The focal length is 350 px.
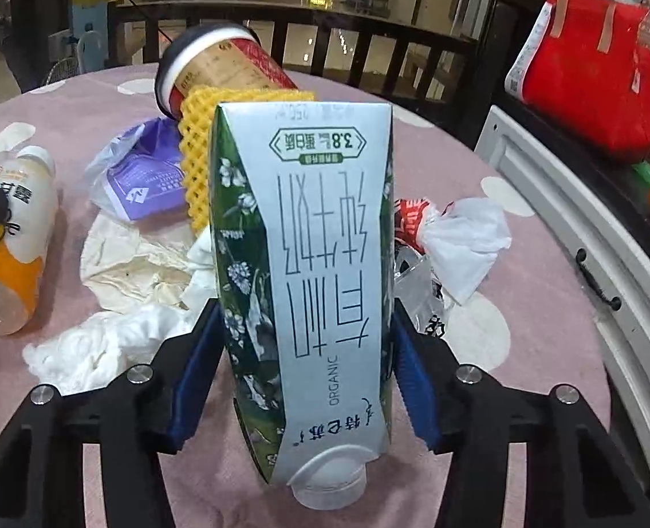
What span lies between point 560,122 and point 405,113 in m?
0.294

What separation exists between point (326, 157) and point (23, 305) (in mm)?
172

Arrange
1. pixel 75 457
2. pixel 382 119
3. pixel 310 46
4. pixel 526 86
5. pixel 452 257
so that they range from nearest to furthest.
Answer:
pixel 75 457, pixel 382 119, pixel 452 257, pixel 526 86, pixel 310 46

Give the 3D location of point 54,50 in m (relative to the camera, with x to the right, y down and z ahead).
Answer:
(-0.772, -0.582, 0.640)

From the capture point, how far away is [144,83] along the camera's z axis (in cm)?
40.2

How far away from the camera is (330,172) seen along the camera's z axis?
0.256 feet

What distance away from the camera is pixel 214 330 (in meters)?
0.098

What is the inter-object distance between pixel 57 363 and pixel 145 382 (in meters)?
0.090

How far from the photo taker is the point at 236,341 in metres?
0.085

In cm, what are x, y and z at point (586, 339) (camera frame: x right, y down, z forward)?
(20.3, 6.5, 21.5)

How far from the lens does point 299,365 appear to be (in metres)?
0.087

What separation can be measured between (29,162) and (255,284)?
0.701 ft

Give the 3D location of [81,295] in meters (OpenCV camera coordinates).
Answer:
(-0.143, 0.023, 0.173)

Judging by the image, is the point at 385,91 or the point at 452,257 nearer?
the point at 452,257

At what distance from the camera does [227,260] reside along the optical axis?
0.078m

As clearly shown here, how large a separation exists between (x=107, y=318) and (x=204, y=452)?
2.86 inches

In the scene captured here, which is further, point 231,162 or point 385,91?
point 385,91

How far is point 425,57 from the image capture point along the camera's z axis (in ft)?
3.542

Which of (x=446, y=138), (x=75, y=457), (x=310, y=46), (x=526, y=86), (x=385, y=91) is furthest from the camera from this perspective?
(x=385, y=91)

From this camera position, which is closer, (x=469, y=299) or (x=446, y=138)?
(x=469, y=299)

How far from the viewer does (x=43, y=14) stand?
0.554 metres

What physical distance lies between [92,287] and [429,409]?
0.533 feet

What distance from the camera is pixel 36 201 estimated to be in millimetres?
156
